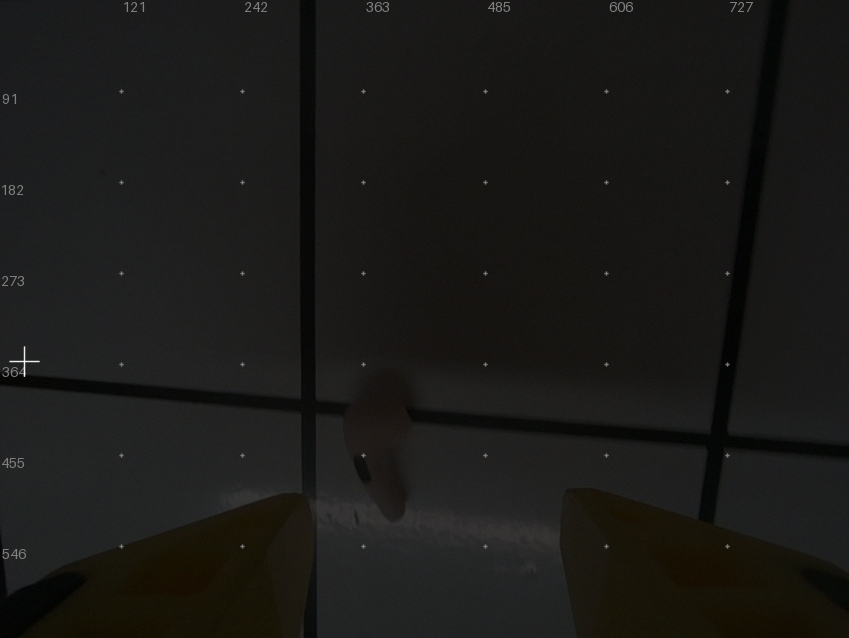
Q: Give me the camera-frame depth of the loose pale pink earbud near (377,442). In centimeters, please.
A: Judging by eye, the loose pale pink earbud near (377,442) is 12.4 cm from the camera.
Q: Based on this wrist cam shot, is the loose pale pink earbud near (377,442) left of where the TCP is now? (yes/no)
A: Yes.
